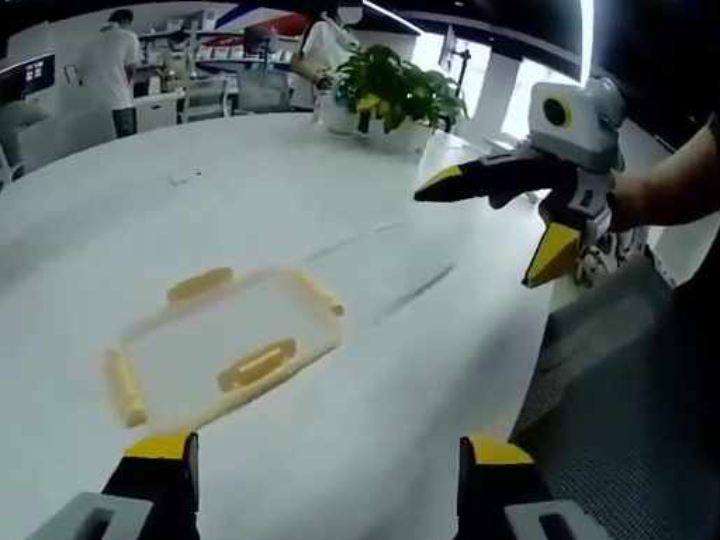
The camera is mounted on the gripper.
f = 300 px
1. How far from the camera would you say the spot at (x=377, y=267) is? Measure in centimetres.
34.3 cm
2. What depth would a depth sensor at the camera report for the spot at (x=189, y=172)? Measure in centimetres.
47.8 cm
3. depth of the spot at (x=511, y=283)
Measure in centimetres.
39.9 cm
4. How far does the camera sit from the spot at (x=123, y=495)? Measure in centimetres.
4.3 cm
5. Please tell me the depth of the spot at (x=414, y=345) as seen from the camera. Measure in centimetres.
26.2 cm
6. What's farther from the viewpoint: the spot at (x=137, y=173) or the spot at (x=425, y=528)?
the spot at (x=137, y=173)
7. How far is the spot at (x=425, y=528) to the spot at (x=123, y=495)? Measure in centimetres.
17.7 cm
